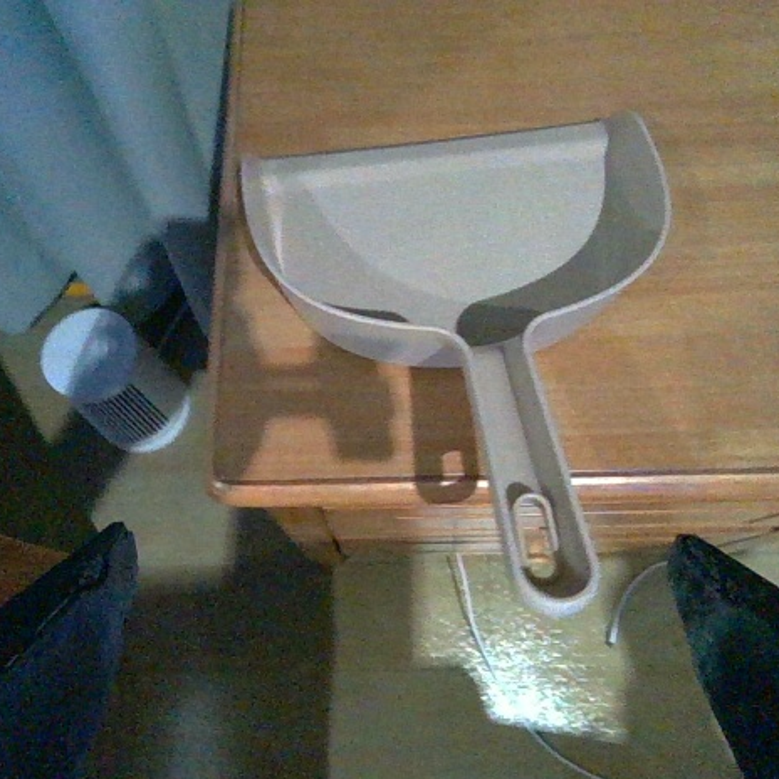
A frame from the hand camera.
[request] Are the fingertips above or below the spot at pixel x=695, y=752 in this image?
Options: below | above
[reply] above
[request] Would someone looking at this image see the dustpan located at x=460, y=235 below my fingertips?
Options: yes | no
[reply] no
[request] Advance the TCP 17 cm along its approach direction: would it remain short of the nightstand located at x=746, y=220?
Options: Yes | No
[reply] Yes
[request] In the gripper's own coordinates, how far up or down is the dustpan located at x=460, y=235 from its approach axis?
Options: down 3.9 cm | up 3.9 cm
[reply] down 3.9 cm
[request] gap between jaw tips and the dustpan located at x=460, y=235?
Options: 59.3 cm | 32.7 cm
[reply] 32.7 cm
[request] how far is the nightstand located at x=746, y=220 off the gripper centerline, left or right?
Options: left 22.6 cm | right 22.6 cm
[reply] right 22.6 cm
